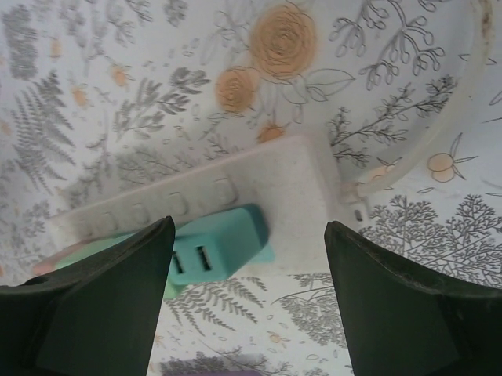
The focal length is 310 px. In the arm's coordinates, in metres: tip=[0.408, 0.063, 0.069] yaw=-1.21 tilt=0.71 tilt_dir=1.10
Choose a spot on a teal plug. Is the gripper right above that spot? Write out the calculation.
Teal plug: pixel (215, 244)
Where the gripper would land: (273, 207)
Gap right in the picture ≈ -0.008 m
Gap up in the picture ≈ -0.003 m
Picture right, in the arm's axes = (cos(yaw), sin(yaw)) = (cos(-1.21), sin(-1.21)) = (0.353, -0.936)
Picture up, in the arm's axes = (-sin(yaw), cos(yaw)) = (0.936, 0.353)
Move = gap right * picture right + gap up * picture up = -0.008 * (0.353, -0.936) + (-0.003) * (0.936, 0.353) = (-0.006, 0.006) m
New position = tip + move = (0.408, 0.063) + (-0.006, 0.006) = (0.402, 0.069) m
Length of the move = sqrt((-0.006)^2 + 0.006^2) = 0.008 m
Lined up (within 0.02 m)? 0.008 < 0.02, so yes
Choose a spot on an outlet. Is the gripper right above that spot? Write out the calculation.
Outlet: pixel (286, 175)
Where the gripper would land: (273, 207)
Gap right in the picture ≈ 0.006 m
Gap up in the picture ≈ 0.020 m
Picture right, in the arm's axes = (cos(yaw), sin(yaw)) = (cos(-1.21), sin(-1.21)) = (0.353, -0.936)
Picture up, in the arm's axes = (-sin(yaw), cos(yaw)) = (0.936, 0.353)
Move = gap right * picture right + gap up * picture up = 0.006 * (0.353, -0.936) + 0.020 * (0.936, 0.353) = (0.021, 0.001) m
New position = tip + move = (0.408, 0.063) + (0.021, 0.001) = (0.429, 0.064) m
Length of the move = sqrt(0.021^2 + 0.001^2) = 0.021 m
Lined up (within 0.02 m)? 0.021 >= 0.02, so no
